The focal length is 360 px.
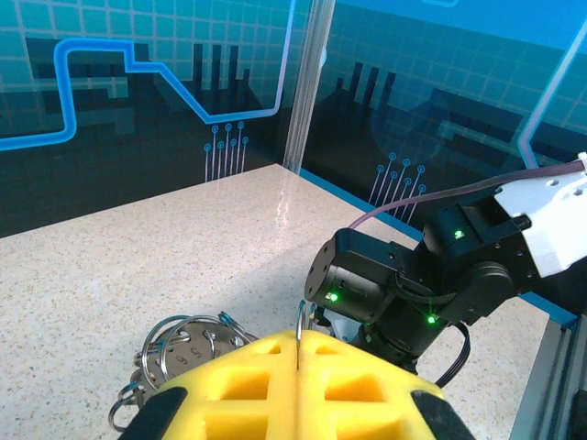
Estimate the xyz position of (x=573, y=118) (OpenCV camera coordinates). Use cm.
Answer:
(46.5, -16.7, 58.6)

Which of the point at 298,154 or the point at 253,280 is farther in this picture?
the point at 298,154

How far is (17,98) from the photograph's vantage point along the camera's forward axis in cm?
49.6

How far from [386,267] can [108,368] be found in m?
0.343

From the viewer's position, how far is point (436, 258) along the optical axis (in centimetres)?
28.3

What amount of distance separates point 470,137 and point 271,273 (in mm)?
474

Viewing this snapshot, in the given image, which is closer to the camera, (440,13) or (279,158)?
(440,13)

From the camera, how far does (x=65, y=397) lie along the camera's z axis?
375 mm

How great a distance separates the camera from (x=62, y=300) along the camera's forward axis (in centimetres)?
47.8

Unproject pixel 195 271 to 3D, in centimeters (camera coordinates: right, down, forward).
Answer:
(-15.6, 8.4, 57.2)

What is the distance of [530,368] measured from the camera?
1.717ft

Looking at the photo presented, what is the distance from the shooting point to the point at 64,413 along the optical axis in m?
0.362

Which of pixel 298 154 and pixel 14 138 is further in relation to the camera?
pixel 298 154

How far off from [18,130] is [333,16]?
0.668 metres

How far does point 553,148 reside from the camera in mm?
616

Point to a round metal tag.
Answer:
(188, 352)

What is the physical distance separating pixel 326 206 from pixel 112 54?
512 millimetres

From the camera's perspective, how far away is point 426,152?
2.522 feet
